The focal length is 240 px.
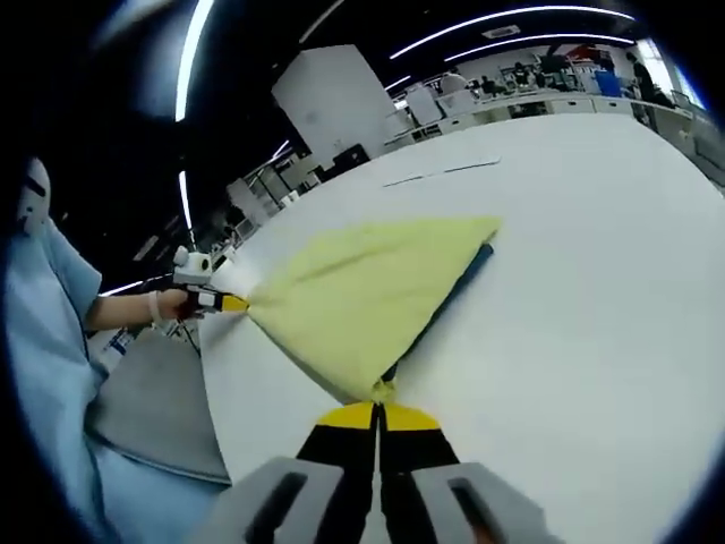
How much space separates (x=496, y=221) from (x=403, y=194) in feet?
0.86

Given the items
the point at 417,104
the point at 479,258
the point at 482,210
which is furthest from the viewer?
the point at 417,104

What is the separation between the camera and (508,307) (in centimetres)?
14.6

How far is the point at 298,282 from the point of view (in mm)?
325

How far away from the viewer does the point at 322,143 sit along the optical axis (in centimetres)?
286.3

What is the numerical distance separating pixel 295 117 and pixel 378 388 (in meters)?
3.86

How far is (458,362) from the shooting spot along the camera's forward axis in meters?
0.14

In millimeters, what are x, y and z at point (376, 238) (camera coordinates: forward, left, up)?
(283, -3, 62)

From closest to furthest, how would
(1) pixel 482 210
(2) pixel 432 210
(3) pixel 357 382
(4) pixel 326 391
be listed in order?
(3) pixel 357 382 < (4) pixel 326 391 < (1) pixel 482 210 < (2) pixel 432 210

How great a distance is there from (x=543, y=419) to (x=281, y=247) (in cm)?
69.0

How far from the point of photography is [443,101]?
1737 millimetres

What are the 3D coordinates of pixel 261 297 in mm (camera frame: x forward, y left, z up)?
(390, 201, -13)

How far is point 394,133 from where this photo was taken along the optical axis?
2316 mm

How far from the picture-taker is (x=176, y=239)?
433.6cm

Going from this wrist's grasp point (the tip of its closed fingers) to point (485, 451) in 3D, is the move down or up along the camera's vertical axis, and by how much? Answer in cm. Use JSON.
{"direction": "down", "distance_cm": 2.4}

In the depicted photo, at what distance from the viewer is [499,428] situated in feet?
0.31

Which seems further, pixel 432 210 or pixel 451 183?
pixel 451 183

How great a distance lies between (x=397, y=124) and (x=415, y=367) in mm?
2828

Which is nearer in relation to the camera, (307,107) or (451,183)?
(451,183)

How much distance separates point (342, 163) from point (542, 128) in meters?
2.69

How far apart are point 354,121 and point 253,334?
310.5cm

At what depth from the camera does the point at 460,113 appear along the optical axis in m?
1.74

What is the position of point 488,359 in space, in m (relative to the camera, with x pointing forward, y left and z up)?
(0.127, -0.068, -0.042)

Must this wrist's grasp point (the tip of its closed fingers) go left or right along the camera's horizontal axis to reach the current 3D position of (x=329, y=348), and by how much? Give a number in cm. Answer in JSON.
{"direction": "left", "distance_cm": 4.7}

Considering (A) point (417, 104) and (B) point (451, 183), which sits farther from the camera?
(A) point (417, 104)

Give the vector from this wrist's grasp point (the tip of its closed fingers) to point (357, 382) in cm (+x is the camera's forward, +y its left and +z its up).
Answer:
(1.4, 2.2, -0.2)

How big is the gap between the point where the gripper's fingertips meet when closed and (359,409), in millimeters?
32
